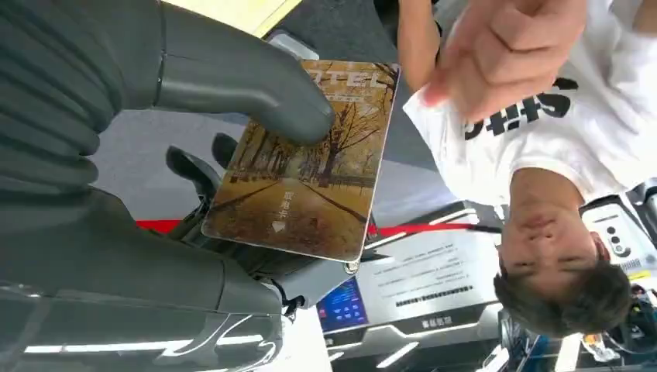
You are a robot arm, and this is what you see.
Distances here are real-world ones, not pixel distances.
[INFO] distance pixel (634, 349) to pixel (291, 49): 2069 millimetres
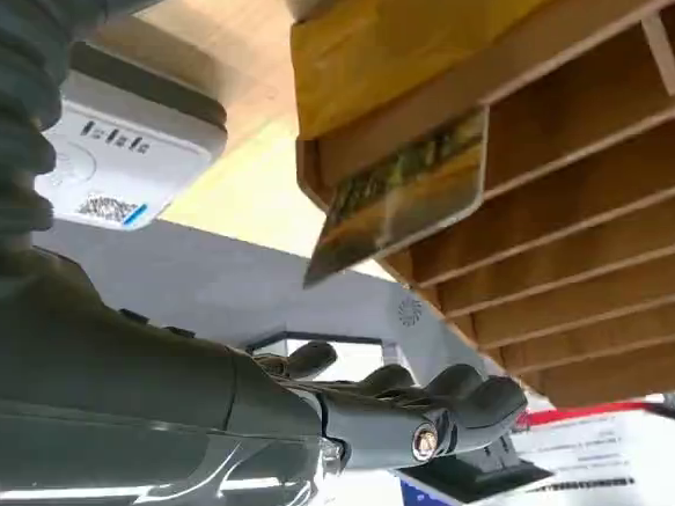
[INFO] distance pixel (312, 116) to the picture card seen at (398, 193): 51 millimetres
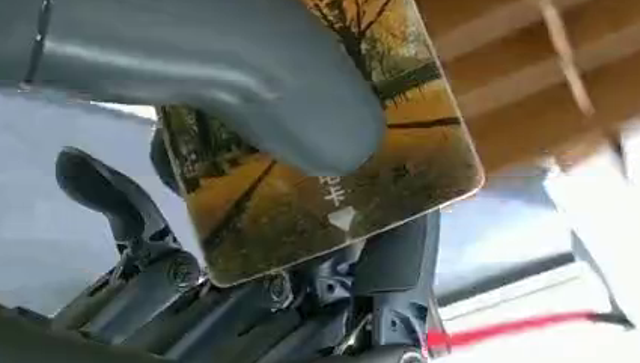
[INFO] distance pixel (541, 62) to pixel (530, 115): 28 millimetres
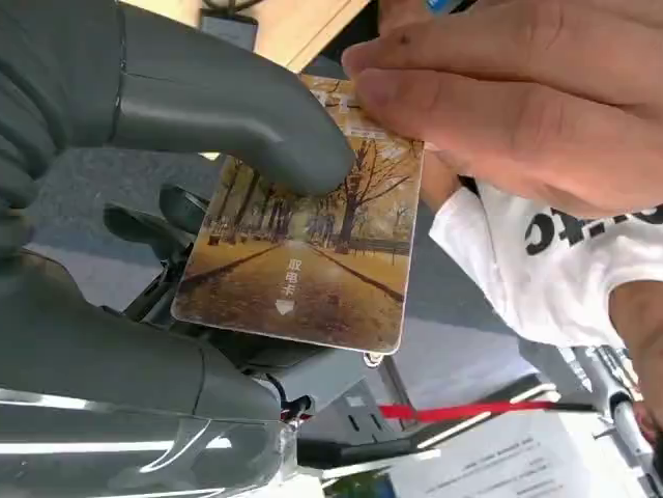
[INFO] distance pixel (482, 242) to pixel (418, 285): 2194 millimetres
